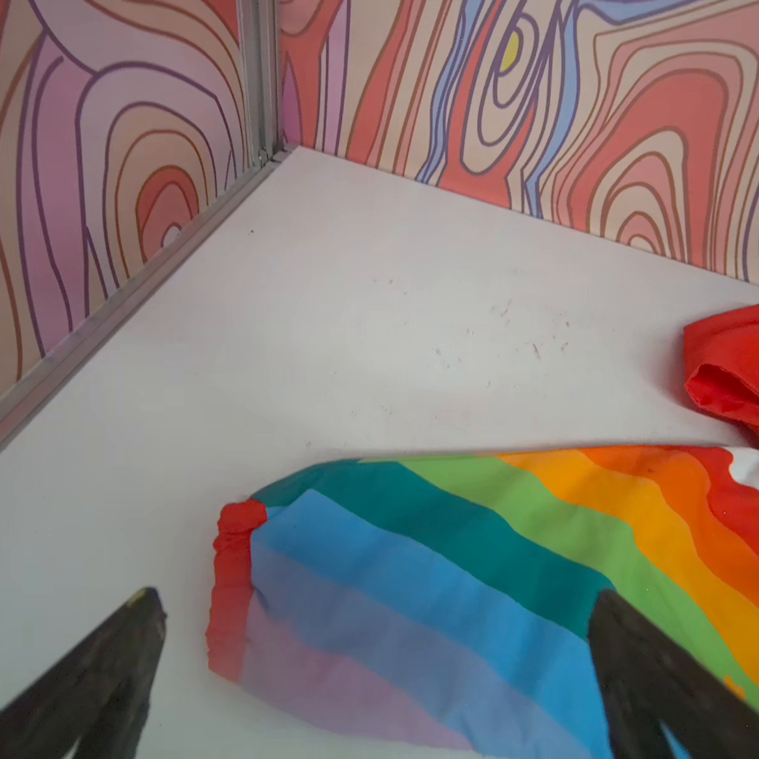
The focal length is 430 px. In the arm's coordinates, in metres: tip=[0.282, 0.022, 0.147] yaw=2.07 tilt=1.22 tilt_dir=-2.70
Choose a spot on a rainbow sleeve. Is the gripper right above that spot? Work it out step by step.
Rainbow sleeve: at (384, 592)
Spot straight below the gripper: (319, 702)
Offset right in the image ~ 0.030 m
Offset up in the image ~ 0.044 m
Image right, in the arm's axes = (cos(yaw), sin(yaw)) = (cos(2.07), sin(2.07)) = (-0.479, 0.878)
Image up, in the arm's axes = (-sin(yaw), cos(yaw)) = (-0.878, -0.479)
Move = offset right * image right + offset up * image up = 0.030 * (-0.479, 0.878) + 0.044 * (-0.878, -0.479) = (-0.053, 0.005) m
Target = tip + move = (0.282, 0.022) + (-0.053, 0.005) = (0.229, 0.027) m
Distance to move = sqrt((-0.053)**2 + 0.005**2) = 0.053 m
Lined up (within 0.02 m)? 0.053 >= 0.02, so no
